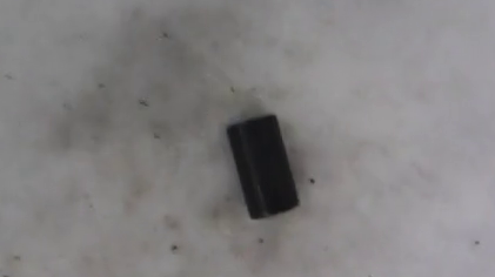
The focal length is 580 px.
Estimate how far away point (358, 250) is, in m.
0.220
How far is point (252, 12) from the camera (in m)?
0.214
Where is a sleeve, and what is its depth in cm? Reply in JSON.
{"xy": [262, 166], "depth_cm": 19.7}
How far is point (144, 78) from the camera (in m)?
0.204
